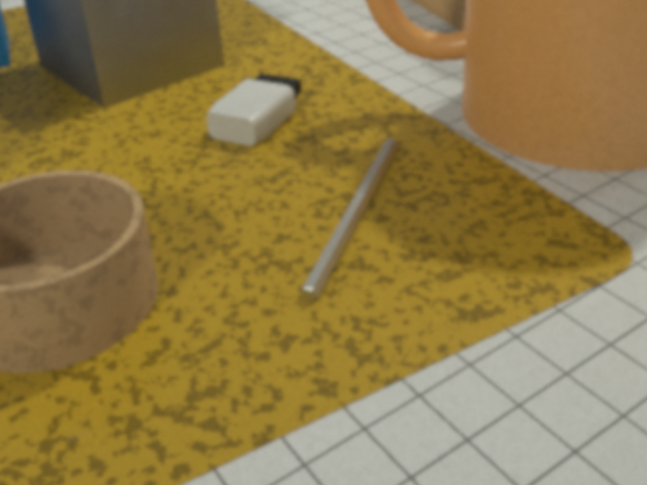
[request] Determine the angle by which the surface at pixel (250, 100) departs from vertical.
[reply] 89 deg
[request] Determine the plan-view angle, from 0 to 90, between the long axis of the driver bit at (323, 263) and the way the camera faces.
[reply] 21 deg
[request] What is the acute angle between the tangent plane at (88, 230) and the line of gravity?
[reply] 2 deg
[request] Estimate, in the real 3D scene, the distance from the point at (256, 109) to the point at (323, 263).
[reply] 8.1 cm
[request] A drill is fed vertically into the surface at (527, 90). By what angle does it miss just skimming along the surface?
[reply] 0 deg
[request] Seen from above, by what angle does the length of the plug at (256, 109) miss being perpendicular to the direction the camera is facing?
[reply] 64 deg
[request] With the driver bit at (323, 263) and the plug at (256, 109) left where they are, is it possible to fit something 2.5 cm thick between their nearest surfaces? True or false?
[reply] true
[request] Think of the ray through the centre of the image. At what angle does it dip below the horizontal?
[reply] 36 deg
